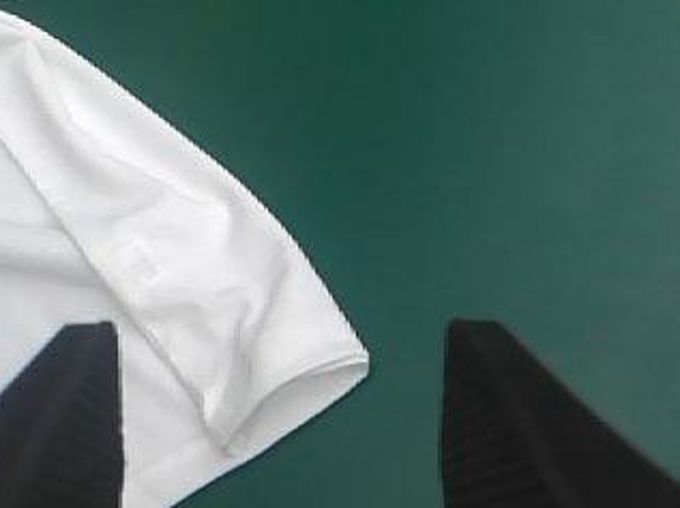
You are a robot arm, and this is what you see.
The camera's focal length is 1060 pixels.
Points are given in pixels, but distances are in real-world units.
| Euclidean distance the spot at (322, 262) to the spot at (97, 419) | 35.3 centimetres |
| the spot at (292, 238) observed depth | 46.6 centimetres |
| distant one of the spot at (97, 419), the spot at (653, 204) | The spot at (653, 204) |
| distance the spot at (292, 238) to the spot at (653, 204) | 14.9 centimetres |
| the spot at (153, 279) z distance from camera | 46.8 centimetres |
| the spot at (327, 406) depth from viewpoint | 43.7 centimetres |
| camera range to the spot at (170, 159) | 49.2 centimetres |
